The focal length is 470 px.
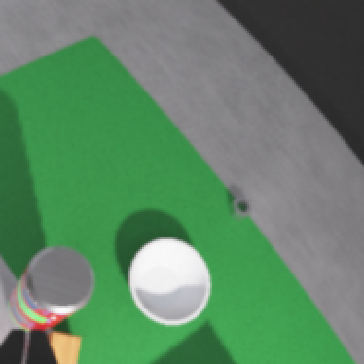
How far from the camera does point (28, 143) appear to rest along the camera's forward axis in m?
0.512

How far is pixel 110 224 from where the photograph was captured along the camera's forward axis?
515 mm

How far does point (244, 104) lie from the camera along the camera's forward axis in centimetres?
69.2

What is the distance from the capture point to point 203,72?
684mm

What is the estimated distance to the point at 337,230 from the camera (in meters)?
0.668

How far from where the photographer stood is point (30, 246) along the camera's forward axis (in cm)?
46.4

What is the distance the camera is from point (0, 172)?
0.483 metres

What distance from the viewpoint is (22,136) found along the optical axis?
0.512 meters
